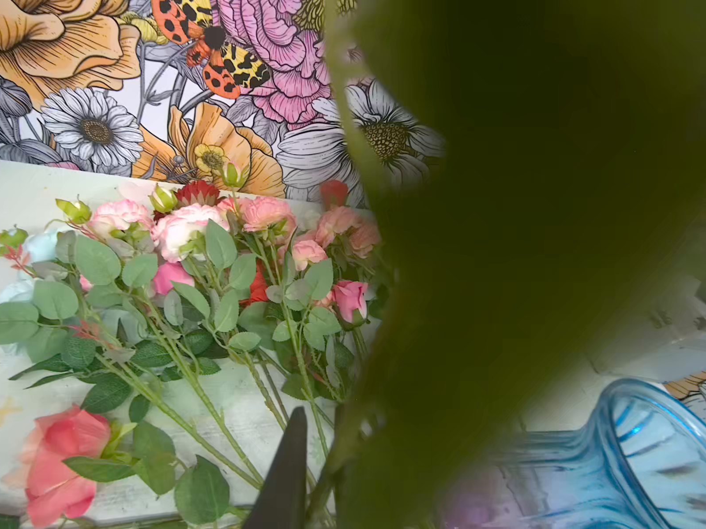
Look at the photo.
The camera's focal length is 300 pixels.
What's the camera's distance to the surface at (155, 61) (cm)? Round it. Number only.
36
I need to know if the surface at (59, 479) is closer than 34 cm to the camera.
Yes
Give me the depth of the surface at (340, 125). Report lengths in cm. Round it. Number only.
49
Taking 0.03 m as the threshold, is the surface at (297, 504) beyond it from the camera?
Yes
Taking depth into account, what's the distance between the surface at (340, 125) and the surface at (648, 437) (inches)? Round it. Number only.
19
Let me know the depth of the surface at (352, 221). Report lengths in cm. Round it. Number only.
43
